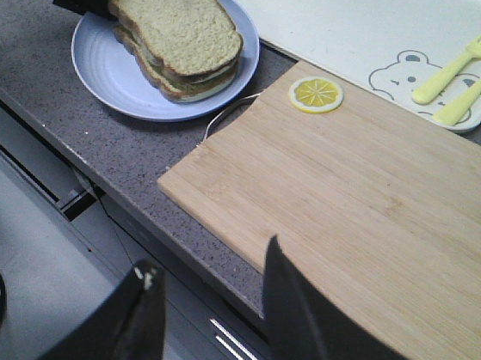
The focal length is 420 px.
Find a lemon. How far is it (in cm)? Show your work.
Location: (313, 94)
Edges: (288, 94), (342, 94)
Apparent size = 342 − 288 = 54 px
True size ≈ 5.8 cm
Distance = focal length × true size ÷ apparent size = 420 × 5.8 ÷ 54 = 45.1 cm
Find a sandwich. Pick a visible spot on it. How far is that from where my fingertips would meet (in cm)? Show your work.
Where the fingertips would meet: pixel (213, 288), depth ≈ 11.7 cm
Sandwich: pixel (181, 36), depth ≈ 49.3 cm
Ahead = object depth − fingertip depth = 49.3 − 11.7 = 37.6 cm
Right of the fingertips ≈ -2.7 cm
Down from the fingertips ≈ -19.0 cm
Distance = √(ahead² + right² + down²) = √(37.6² + (-2.7)² + (-19.0)²) = 42.2 cm
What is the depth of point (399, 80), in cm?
49.2
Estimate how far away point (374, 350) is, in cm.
6.9
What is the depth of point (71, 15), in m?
0.64
